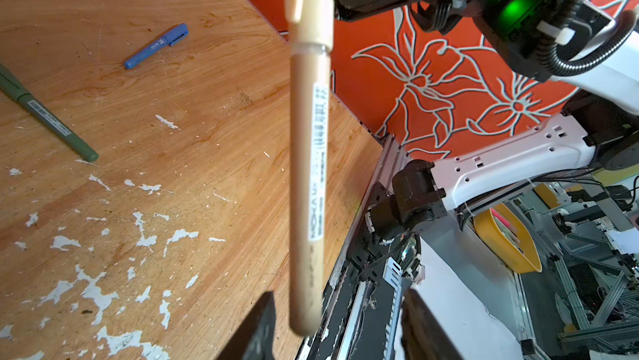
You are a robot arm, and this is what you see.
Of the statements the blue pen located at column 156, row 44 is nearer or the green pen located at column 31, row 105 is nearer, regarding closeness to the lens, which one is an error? The blue pen is nearer.
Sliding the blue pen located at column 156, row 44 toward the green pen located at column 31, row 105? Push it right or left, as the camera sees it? Left.
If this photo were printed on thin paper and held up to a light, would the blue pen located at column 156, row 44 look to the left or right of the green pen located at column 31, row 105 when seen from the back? Left.
